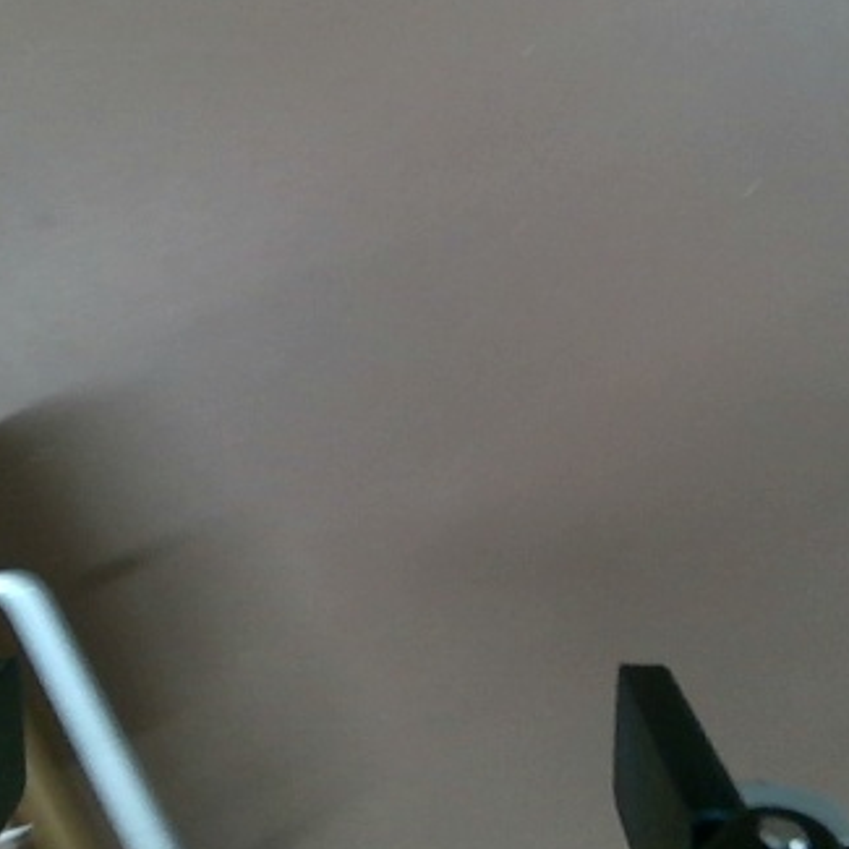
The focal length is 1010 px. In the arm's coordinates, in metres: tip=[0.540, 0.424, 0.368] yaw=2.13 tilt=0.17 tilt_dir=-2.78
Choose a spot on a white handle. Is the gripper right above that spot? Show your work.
White handle: at (19, 594)
Spot straight below the gripper: (347, 471)
Offset right in the image ~ -0.125 m
Offset up in the image ~ -0.030 m
Image right, in the arm's axes = (cos(yaw), sin(yaw)) = (cos(2.13), sin(2.13)) = (-0.531, 0.848)
Image up, in the arm's axes = (-sin(yaw), cos(yaw)) = (-0.848, -0.531)
Move = offset right * image right + offset up * image up = -0.125 * (-0.531, 0.848) + (-0.030) * (-0.848, -0.531) = (0.092, -0.090) m
Target = tip + move = (0.540, 0.424) + (0.092, -0.090) = (0.632, 0.334) m
Distance to move = sqrt(0.092**2 + (-0.090)**2) = 0.129 m
Lined up (within 0.02 m)? 0.129 >= 0.02, so no
